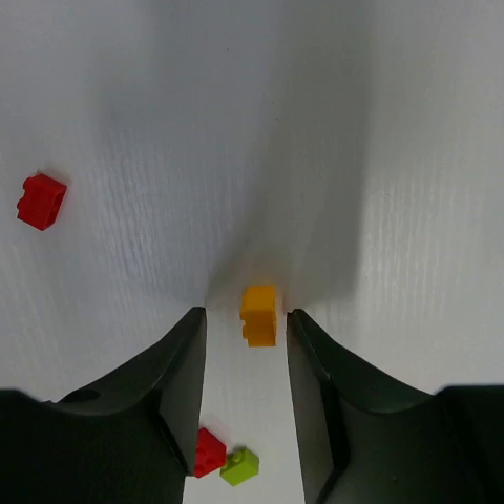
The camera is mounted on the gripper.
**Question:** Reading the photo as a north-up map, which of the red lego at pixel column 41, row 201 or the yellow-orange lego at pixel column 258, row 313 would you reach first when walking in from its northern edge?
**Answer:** the red lego

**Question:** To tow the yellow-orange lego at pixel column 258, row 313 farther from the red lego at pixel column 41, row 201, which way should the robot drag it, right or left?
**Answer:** right

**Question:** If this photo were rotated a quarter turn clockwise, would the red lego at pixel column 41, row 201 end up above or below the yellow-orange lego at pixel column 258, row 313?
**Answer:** above

